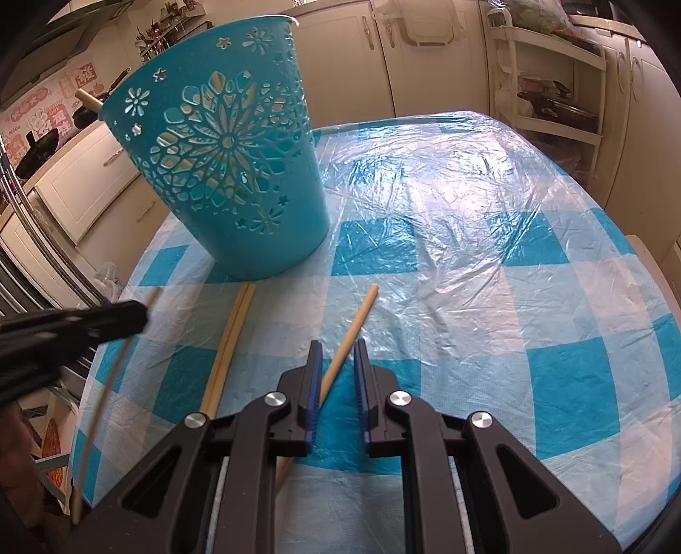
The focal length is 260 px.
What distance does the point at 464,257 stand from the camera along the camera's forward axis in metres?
0.153

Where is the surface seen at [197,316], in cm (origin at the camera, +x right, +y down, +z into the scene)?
(-10.9, 2.4, 17.7)

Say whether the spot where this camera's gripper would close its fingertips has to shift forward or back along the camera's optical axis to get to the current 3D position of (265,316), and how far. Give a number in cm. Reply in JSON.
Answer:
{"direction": "forward", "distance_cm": 3.2}

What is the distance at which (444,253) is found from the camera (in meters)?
0.159

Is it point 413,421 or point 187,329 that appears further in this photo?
point 187,329

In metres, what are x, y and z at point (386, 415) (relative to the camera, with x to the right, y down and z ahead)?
(0.014, 0.041, 0.074)

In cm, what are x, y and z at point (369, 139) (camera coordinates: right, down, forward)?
(3.6, -18.5, 29.5)

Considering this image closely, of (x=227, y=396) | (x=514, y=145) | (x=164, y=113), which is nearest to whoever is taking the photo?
(x=164, y=113)

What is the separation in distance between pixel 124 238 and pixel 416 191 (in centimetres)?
125.4

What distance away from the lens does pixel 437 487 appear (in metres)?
0.044

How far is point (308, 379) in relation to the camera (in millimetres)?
94

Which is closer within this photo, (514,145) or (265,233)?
(265,233)

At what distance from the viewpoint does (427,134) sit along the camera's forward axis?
10.91 inches

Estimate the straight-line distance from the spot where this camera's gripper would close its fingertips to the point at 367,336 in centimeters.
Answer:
1.8

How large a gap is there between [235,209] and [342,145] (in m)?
0.221

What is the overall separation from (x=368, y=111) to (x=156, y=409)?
3.512ft

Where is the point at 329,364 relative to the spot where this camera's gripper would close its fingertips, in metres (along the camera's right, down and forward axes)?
(-0.007, 0.005, 0.003)

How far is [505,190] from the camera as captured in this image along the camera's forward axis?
0.183 m

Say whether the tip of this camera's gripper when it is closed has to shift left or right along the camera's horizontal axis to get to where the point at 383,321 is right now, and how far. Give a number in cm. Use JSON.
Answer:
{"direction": "right", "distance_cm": 2.2}

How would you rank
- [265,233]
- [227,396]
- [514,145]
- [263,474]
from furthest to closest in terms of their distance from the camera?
[514,145] > [265,233] > [227,396] > [263,474]

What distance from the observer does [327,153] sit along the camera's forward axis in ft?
0.961

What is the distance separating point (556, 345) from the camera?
0.326 feet

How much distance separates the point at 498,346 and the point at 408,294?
0.194 feet

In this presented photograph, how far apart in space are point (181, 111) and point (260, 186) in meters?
0.062

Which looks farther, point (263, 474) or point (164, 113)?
point (164, 113)

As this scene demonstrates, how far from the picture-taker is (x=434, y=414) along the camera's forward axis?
0.069 m

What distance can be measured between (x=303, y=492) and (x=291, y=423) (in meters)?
0.055
